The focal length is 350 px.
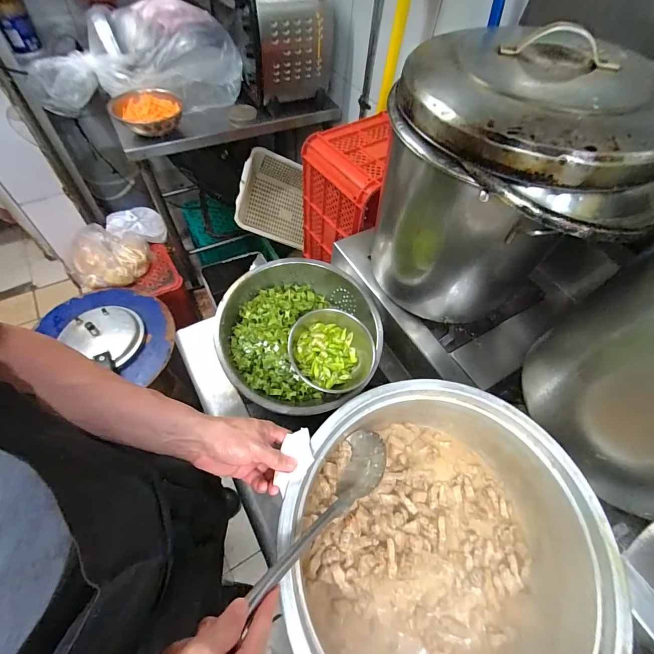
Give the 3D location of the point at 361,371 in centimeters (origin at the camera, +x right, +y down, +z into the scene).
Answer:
(7.3, 9.4, 73.6)

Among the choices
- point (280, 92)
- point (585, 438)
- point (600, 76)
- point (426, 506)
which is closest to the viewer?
point (600, 76)

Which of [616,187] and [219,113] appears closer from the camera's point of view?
[616,187]

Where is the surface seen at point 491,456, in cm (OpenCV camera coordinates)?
(30.0, 23.6, 63.2)

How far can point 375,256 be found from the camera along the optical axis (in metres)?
0.846

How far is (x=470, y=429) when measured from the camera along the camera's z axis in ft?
2.010

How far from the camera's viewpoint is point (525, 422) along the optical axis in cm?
53.7

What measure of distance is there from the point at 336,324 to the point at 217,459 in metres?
0.380

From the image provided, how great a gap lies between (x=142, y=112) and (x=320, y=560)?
133.3 cm

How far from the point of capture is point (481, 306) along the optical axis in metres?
0.740

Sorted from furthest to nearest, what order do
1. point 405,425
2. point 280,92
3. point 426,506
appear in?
point 280,92, point 405,425, point 426,506

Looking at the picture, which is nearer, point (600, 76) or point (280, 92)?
point (600, 76)

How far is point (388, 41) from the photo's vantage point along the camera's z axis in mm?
1070

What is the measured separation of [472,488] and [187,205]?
1.662 metres

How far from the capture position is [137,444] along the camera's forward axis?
1.356 ft

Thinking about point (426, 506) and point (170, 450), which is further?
point (426, 506)

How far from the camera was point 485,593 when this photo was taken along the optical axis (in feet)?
1.763

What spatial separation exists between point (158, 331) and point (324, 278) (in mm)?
715

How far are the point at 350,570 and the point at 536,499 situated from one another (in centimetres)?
35.0

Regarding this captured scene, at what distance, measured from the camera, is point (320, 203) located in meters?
1.076

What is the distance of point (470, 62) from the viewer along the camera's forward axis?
50.6cm

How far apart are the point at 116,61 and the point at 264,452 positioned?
4.425 feet

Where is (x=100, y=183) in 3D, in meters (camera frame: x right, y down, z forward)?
(-1.087, -0.686, 1.664)
